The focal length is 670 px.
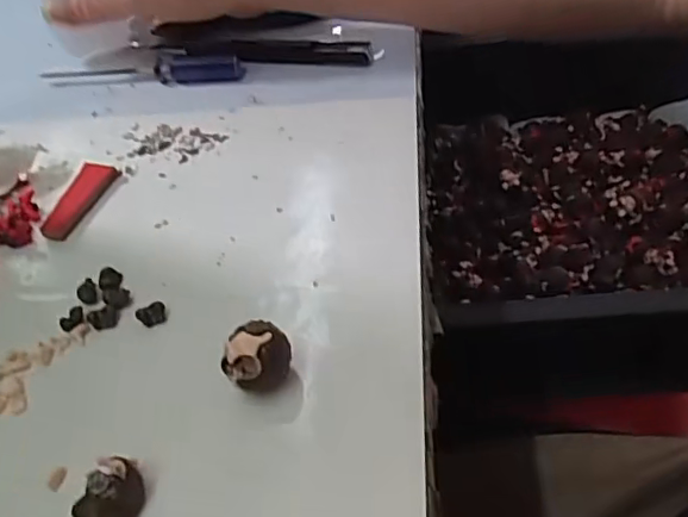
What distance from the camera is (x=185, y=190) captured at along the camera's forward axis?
1.096ft

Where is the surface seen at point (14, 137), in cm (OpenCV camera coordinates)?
(-18.9, -6.9, 38.7)

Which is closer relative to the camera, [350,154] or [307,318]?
[307,318]

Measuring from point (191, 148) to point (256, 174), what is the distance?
46 mm

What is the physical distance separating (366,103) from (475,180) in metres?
0.377

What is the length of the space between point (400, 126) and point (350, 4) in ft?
0.235

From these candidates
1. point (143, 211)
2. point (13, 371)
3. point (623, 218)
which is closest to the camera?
point (13, 371)

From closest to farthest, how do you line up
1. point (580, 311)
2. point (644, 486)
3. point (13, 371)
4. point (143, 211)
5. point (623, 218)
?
point (13, 371)
point (143, 211)
point (644, 486)
point (580, 311)
point (623, 218)

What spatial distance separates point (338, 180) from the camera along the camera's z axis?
1.053 ft

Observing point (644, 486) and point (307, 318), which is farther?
point (644, 486)

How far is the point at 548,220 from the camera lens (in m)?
0.662

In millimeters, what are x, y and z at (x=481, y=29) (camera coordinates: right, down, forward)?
(72, -121, 356)

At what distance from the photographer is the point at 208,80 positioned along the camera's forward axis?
1.302 feet

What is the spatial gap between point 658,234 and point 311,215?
17.79 inches

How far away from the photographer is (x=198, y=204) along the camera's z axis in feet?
1.065

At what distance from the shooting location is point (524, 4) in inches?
13.25

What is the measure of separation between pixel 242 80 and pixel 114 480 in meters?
0.256

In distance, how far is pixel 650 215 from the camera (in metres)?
0.643

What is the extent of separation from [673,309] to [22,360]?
0.414 meters

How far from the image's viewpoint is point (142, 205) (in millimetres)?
331

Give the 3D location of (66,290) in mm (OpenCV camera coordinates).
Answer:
(-121, 14, 294)

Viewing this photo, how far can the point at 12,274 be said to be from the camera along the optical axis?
12.15 inches

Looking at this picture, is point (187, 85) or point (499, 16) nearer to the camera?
point (499, 16)
